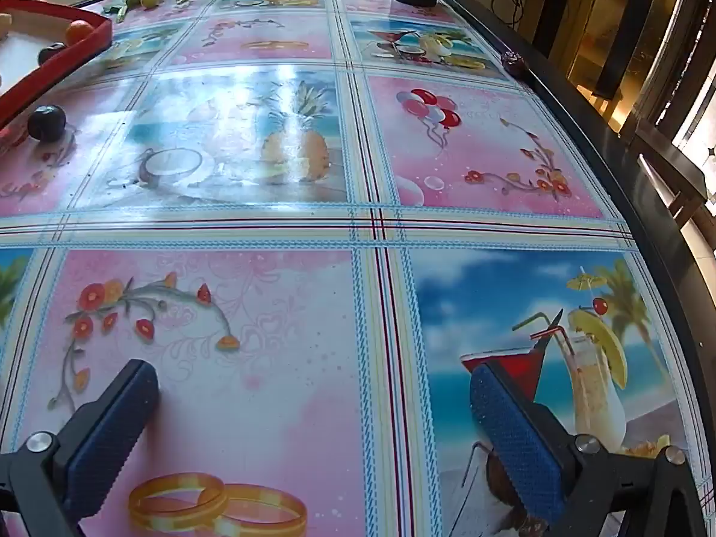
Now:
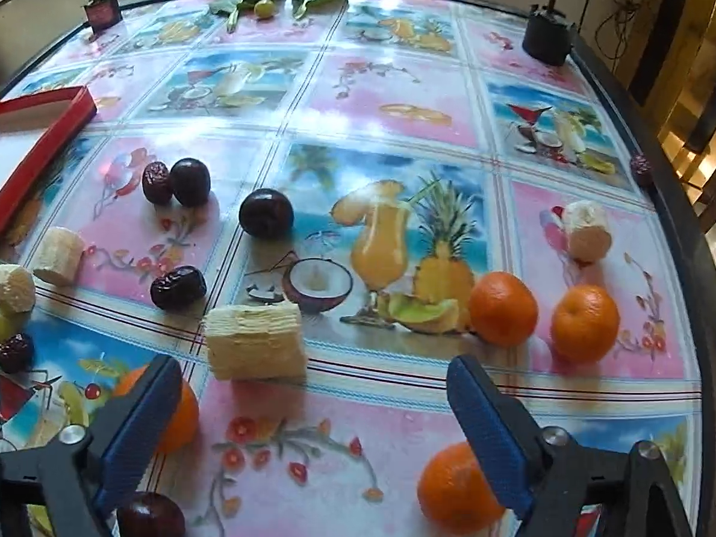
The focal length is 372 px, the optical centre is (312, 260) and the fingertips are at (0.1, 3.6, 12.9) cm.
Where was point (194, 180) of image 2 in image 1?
[47, 120]
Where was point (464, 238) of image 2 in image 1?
[314, 116]
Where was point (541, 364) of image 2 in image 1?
[411, 199]
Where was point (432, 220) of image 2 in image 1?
[282, 107]
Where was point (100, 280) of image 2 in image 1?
out of view
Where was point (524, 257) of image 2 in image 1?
[381, 123]
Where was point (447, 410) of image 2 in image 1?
[303, 246]
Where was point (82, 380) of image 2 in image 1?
out of view
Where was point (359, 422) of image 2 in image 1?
[207, 269]
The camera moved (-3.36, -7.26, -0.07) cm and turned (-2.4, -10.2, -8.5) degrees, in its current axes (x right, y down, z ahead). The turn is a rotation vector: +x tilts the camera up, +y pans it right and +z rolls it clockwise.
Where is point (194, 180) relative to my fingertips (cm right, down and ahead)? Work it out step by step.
Match in image 1: (47, 120)
Lens distortion: too large to triangulate
Estimated depth ≈ 19.3 cm
Right of the camera ≈ -6.5 cm
Down from the camera ≈ -4.4 cm
From the fingertips = (right, down, depth) − fingertips = (-6.5, -4.4, 19.3) − (0.1, 3.6, 12.9) = (-6.6, -8.0, 6.4) cm
Between the fingers? no
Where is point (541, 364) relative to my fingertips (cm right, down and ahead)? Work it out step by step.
Match in image 1: (411, 199)
Lens distortion: too large to triangulate
Estimated depth ≈ 14.6 cm
Right of the camera ≈ 10.8 cm
Down from the camera ≈ 4.9 cm
From the fingertips = (right, down, depth) − fingertips = (10.8, 4.9, 14.6) − (0.1, 3.6, 12.9) = (10.7, 1.3, 1.7) cm
Between the fingers? no
